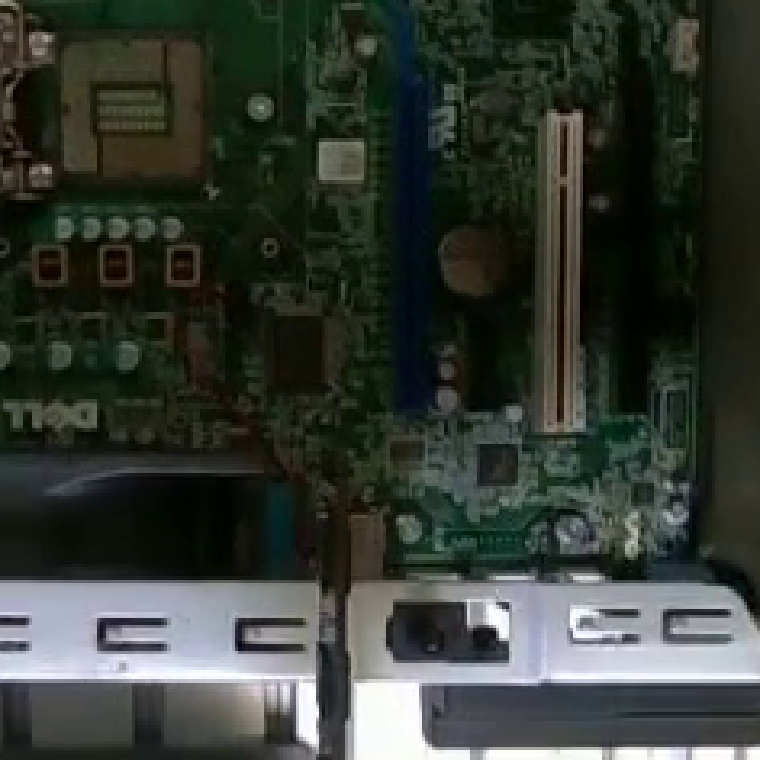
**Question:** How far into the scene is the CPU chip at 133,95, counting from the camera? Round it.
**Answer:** 35cm

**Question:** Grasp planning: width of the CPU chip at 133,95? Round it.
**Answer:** 4cm

